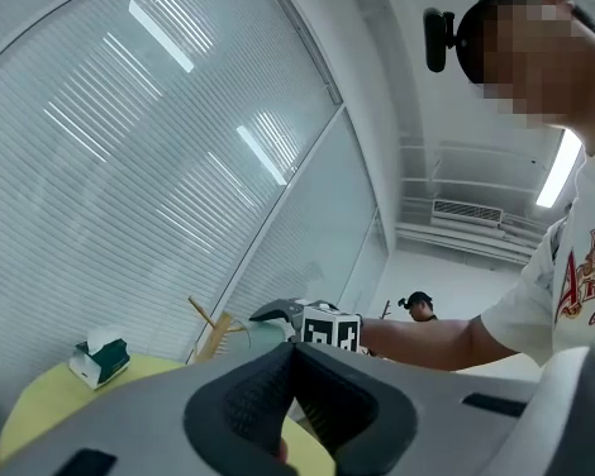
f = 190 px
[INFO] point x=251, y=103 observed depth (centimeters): 67.4
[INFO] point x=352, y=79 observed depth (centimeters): 116.6
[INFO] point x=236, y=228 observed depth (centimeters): 73.3
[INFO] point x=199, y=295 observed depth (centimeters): 64.8
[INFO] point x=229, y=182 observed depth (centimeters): 67.9
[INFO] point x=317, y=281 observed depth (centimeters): 123.7
